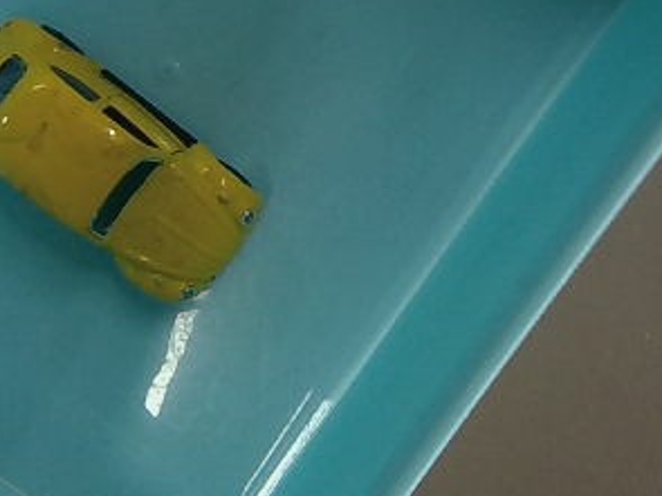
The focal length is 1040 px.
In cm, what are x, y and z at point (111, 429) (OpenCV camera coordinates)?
(-7.9, 6.5, 37.6)

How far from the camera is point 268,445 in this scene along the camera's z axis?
37.6 cm

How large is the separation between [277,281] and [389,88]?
78mm

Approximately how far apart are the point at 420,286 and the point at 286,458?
79 mm

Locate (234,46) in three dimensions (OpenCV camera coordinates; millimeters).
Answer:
(-33, -69, 349)

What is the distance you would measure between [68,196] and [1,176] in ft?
0.08

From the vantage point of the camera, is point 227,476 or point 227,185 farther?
point 227,476

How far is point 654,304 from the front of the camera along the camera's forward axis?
0.36 m

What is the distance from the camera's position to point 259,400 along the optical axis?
0.37 meters

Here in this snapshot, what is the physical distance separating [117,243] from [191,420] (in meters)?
0.08

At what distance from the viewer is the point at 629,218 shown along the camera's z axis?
35.7 cm

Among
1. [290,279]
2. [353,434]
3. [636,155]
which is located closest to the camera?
[636,155]

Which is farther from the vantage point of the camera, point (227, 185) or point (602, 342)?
point (602, 342)

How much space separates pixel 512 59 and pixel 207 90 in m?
0.10

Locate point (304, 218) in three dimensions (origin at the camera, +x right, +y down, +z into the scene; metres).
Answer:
(-0.009, -0.010, 0.359)

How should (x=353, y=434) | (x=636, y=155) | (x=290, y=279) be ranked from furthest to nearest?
(x=290, y=279), (x=353, y=434), (x=636, y=155)

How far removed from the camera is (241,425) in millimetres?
375

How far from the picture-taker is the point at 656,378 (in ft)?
1.21

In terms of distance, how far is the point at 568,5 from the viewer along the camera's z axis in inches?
13.48

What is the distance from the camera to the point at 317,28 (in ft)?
1.14

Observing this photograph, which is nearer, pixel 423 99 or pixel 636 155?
pixel 636 155

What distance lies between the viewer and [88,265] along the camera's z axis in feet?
1.20

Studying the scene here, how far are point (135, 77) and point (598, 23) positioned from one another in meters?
0.16
